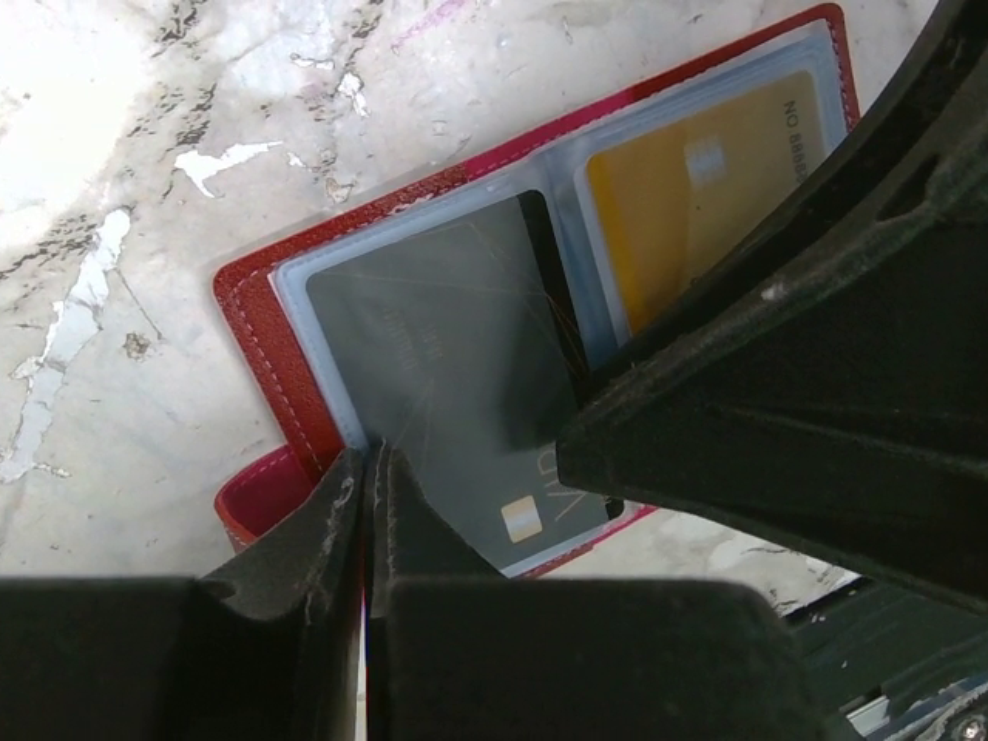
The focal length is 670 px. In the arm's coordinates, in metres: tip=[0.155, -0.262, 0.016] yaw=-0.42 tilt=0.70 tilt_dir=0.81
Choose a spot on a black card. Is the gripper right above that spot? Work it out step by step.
Black card: at (442, 309)
Where the gripper would land: (365, 451)
Offset right in the picture: about 0.017 m
Offset up in the picture: about 0.033 m
Picture right, in the arm's axes = (cos(yaw), sin(yaw)) = (cos(-0.42), sin(-0.42)) = (0.913, -0.408)
Picture up, in the arm's axes = (-sin(yaw), cos(yaw)) = (0.408, 0.913)
Move = offset right * picture right + offset up * picture up = 0.017 * (0.913, -0.408) + 0.033 * (0.408, 0.913) = (0.029, 0.023) m
Goal = tip + move = (0.155, -0.262) + (0.029, 0.023) = (0.184, -0.239) m
Length of the move = sqrt(0.029^2 + 0.023^2) = 0.037 m
Lined up (within 0.02 m)? 0.037 >= 0.02, so no
